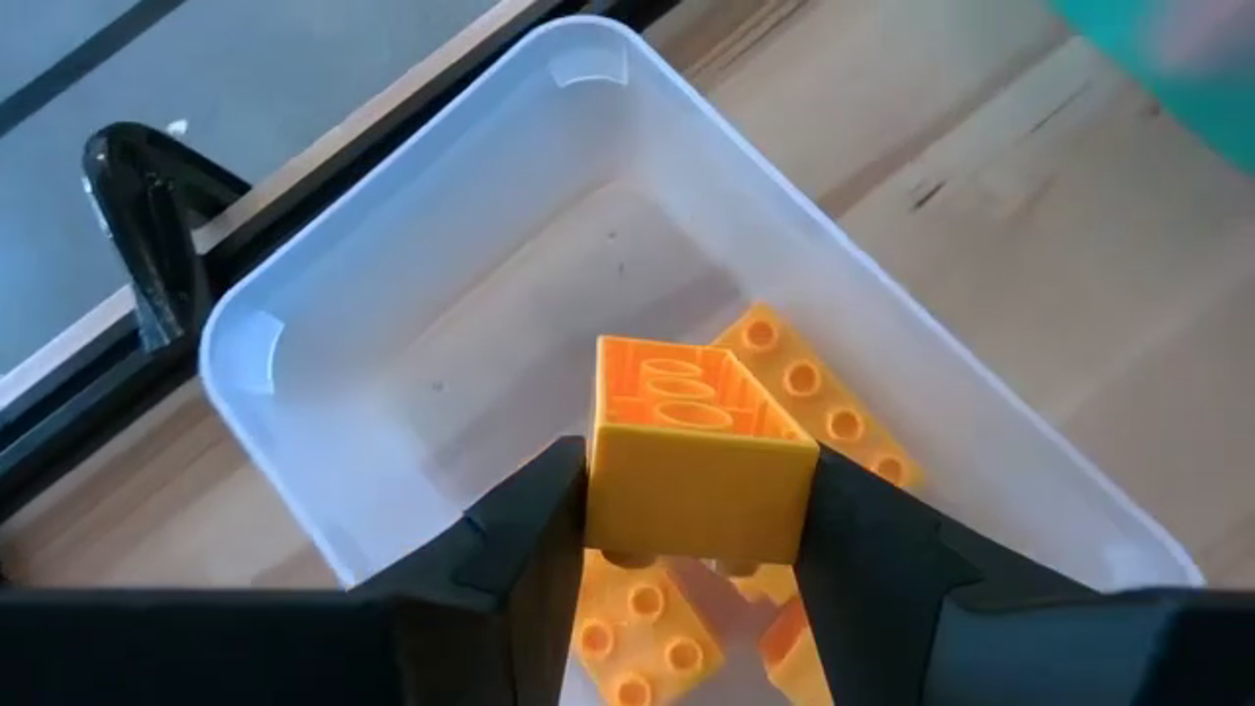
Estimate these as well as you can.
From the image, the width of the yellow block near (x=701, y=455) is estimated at 3.3 centimetres.
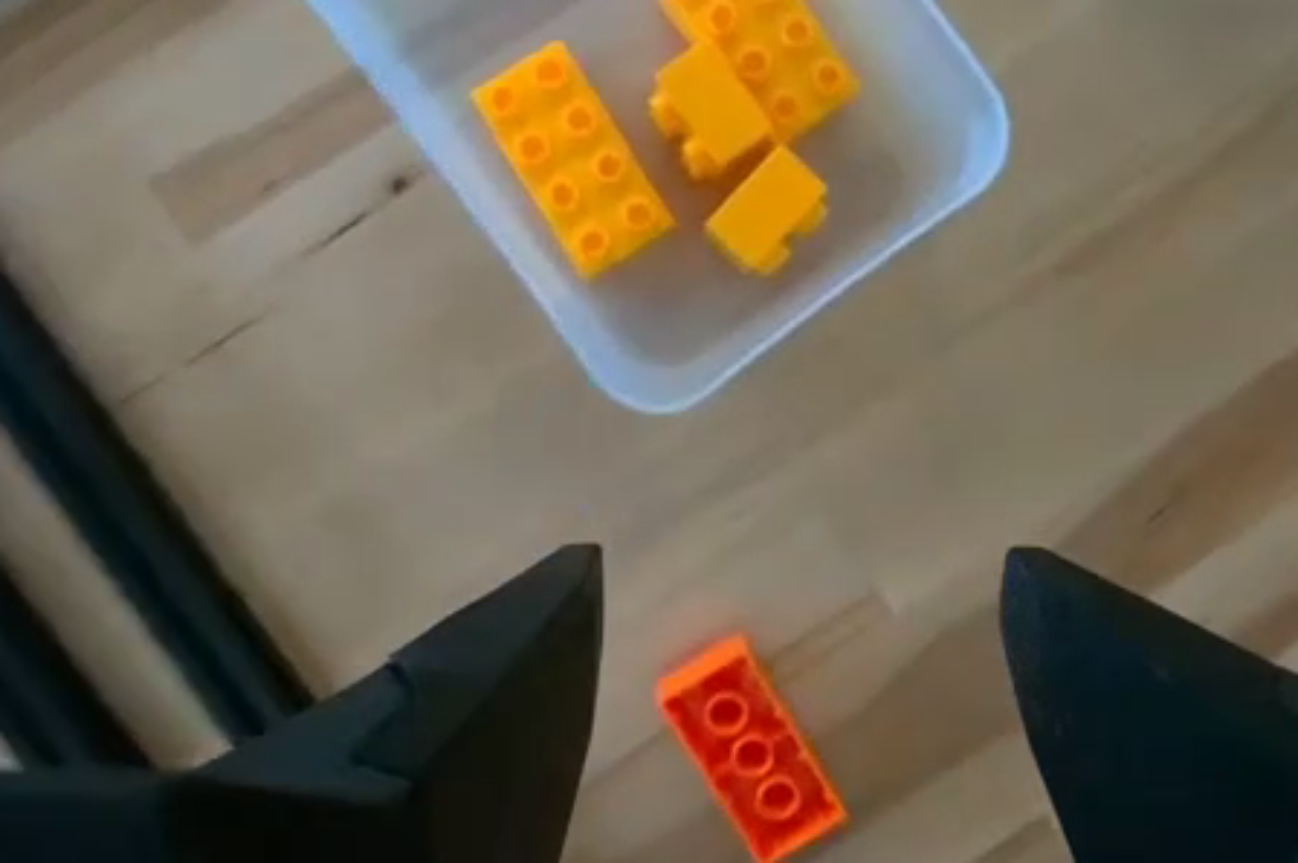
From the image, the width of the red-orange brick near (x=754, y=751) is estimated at 3.3 centimetres.
